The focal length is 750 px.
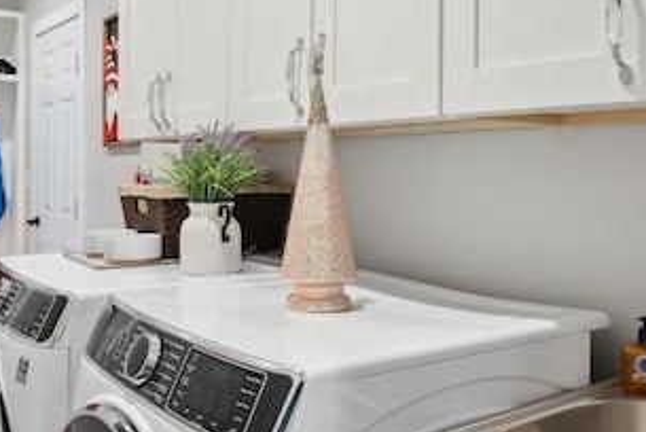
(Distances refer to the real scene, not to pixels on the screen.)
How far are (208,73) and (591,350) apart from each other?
45.2 inches

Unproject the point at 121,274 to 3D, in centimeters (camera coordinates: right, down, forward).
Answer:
(-49, 14, 182)

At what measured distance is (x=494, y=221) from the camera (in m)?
1.69

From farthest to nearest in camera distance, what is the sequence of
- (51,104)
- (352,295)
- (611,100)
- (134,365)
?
(51,104), (352,295), (134,365), (611,100)

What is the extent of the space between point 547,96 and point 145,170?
167 centimetres

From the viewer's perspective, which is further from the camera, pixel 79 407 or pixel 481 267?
pixel 481 267

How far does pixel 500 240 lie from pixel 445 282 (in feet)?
0.66

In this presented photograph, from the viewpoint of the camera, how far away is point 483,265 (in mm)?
1713

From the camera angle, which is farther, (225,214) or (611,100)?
(225,214)

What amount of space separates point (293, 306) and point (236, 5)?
2.77ft

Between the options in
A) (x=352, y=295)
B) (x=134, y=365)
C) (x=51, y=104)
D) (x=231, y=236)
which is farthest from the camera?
(x=51, y=104)

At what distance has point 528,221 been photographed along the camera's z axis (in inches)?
63.3

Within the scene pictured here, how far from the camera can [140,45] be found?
7.55ft

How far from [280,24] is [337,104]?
29cm

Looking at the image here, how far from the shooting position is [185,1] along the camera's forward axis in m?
2.06

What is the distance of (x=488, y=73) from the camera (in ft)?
4.01

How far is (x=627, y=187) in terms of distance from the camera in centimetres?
141

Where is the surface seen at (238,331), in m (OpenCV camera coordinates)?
(-0.13, 0.18, 1.20)

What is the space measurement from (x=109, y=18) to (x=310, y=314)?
2.49 meters

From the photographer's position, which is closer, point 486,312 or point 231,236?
point 486,312

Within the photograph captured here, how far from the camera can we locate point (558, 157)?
154 cm

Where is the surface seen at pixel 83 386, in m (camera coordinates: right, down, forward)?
(-0.45, 0.32, 1.41)

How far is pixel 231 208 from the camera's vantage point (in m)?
1.89
